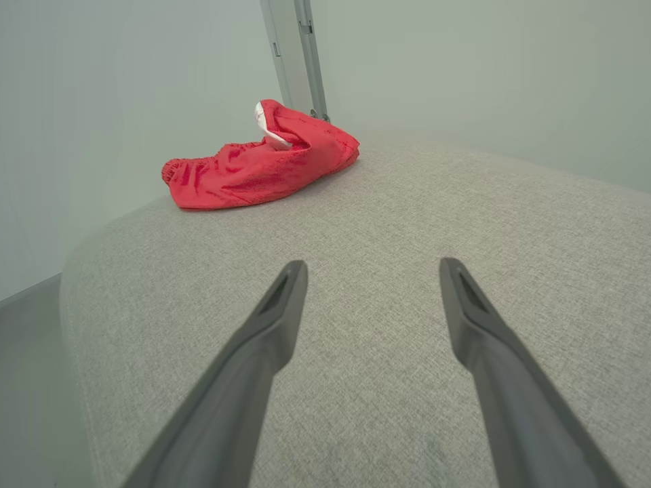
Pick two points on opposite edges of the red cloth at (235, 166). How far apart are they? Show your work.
Actual span ~ 20.8 cm
Edges: (172, 197), (327, 122)
Apparent span = sqrt((327 - 172)**2 + (197 - 122)**2) = 172 px
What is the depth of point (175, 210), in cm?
40.0
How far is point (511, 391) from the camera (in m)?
0.07
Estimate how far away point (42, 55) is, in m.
0.64
